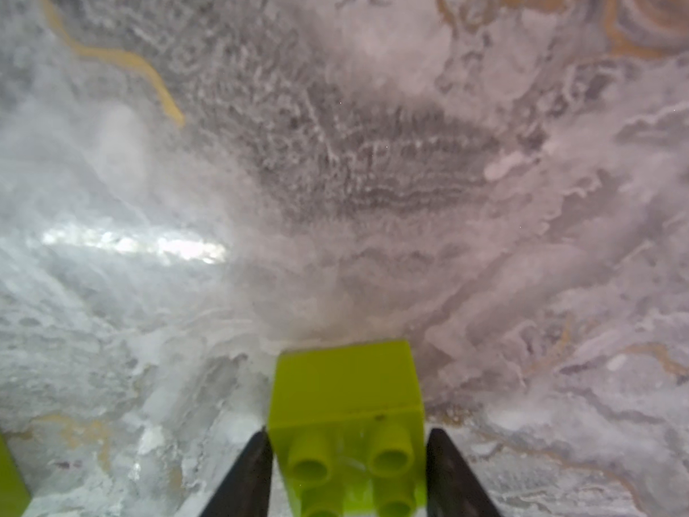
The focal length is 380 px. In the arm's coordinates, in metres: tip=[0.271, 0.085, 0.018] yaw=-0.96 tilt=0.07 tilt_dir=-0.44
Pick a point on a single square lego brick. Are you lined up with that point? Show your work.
Single square lego brick: pixel (347, 391)
Going straight down, the gripper lands at: (346, 452)
Gap right in the image ~ 0.000 m
Gap up in the image ~ 0.022 m
Image right, in the arm's axes = (cos(yaw), sin(yaw)) = (cos(-0.96), sin(-0.96)) = (0.574, -0.819)
Image up, in the arm's axes = (-sin(yaw), cos(yaw)) = (0.819, 0.574)
Move = gap right * image right + gap up * image up = 0.000 * (0.574, -0.819) + 0.022 * (0.819, 0.574) = (0.018, 0.013) m
New position = tip + move = (0.271, 0.085) + (0.018, 0.013) = (0.289, 0.098) m
Length of the move = sqrt(0.018**2 + 0.013**2) = 0.022 m
Lined up (within 0.02 m)? 0.022 >= 0.02, so no
